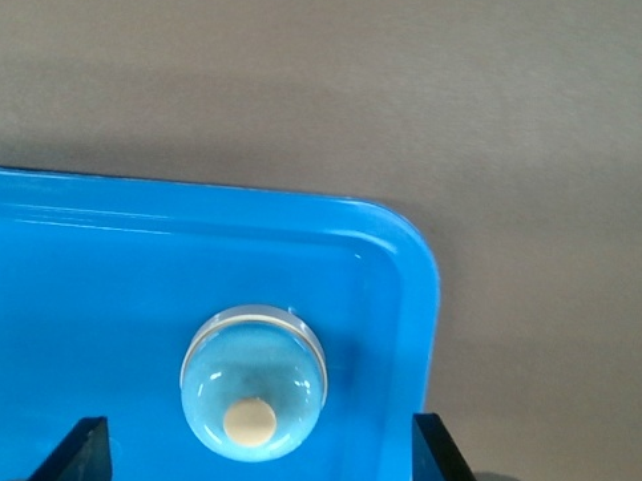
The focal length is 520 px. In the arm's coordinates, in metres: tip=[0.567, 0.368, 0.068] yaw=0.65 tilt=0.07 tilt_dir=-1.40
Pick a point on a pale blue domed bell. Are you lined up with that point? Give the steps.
Pale blue domed bell: at (253, 383)
Spot straight below the gripper: (267, 378)
Error right in the picture ≈ -0.005 m
Error up in the picture ≈ -0.001 m
Picture right, in the arm's axes = (cos(yaw), sin(yaw)) = (cos(0.65), sin(0.65)) = (0.796, 0.605)
Picture up, in the arm's axes = (-sin(yaw), cos(yaw)) = (-0.605, 0.796)
Move = error right * picture right + error up * picture up = -0.005 * (0.796, 0.605) + (-0.001) * (-0.605, 0.796) = (-0.003, -0.004) m
New position = tip + move = (0.567, 0.368) + (-0.003, -0.004) = (0.564, 0.364) m
Distance to move = sqrt((-0.003)^2 + (-0.004)^2) = 0.005 m
Lined up (within 0.02 m)? 0.005 < 0.02, so yes
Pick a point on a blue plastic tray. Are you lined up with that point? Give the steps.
Blue plastic tray: at (25, 288)
Spot straight below the gripper: (267, 378)
Error right in the picture ≈ -0.109 m
Error up in the picture ≈ 0.027 m
Picture right, in the arm's axes = (cos(yaw), sin(yaw)) = (cos(0.65), sin(0.65)) = (0.796, 0.605)
Picture up, in the arm's axes = (-sin(yaw), cos(yaw)) = (-0.605, 0.796)
Move = error right * picture right + error up * picture up = -0.109 * (0.796, 0.605) + 0.027 * (-0.605, 0.796) = (-0.103, -0.044) m
New position = tip + move = (0.567, 0.368) + (-0.103, -0.044) = (0.464, 0.324) m
Distance to move = sqrt((-0.103)^2 + (-0.044)^2) = 0.112 m
Lined up (within 0.02 m)? 0.112 >= 0.02, so no
